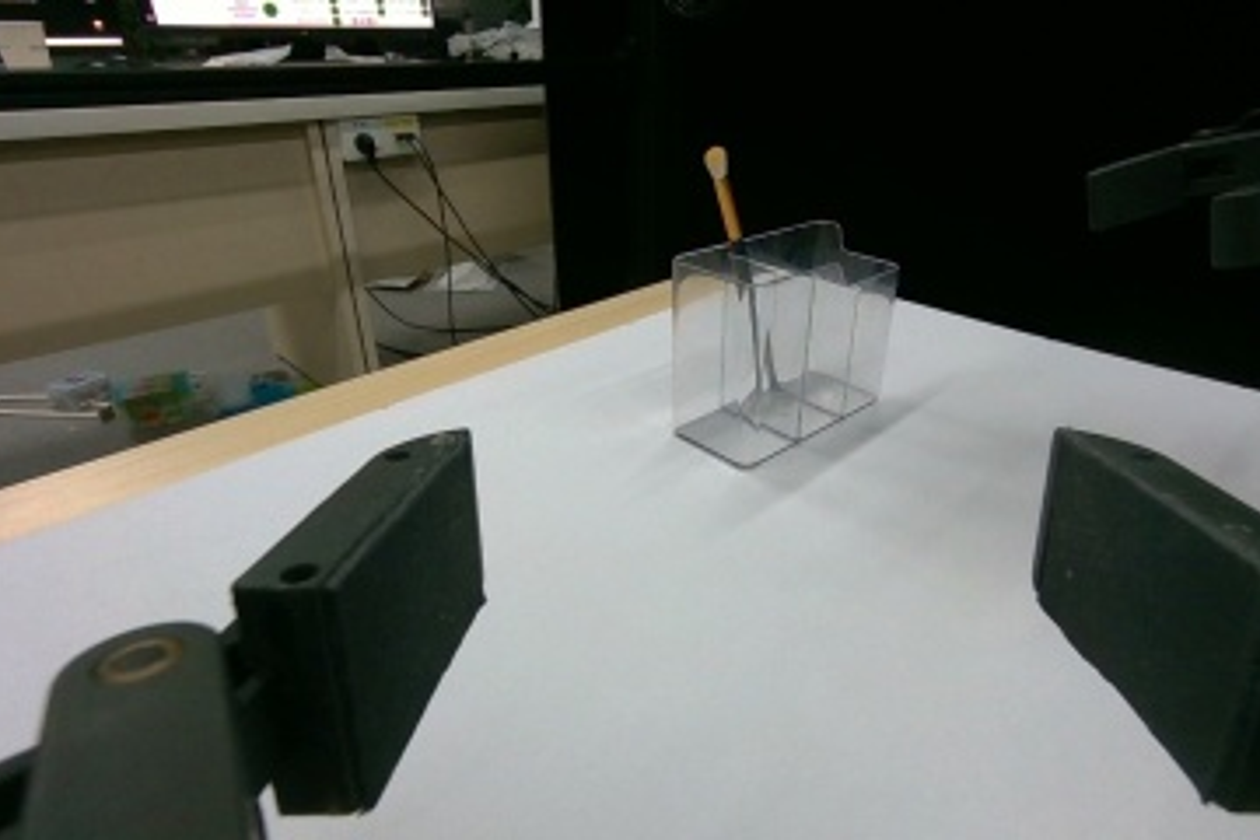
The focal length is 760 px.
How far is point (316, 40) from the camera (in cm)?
161.0
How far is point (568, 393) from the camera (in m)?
0.471
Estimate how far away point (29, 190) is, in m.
1.165
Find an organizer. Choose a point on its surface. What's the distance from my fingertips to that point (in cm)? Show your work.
Where the fingertips would meet: at (764, 470), depth ≈ 11.4 cm
Organizer: at (782, 341), depth ≈ 37.8 cm
Forward = object depth − fingertip depth = 37.8 − 11.4 = 26.4 cm
Right of the fingertips ≈ 3.1 cm
Down from the fingertips ≈ -4.6 cm
Straight-line distance = √(forward² + right² + down²) = √(26.4² + 3.1² + (-4.6)²) = 27.0 cm
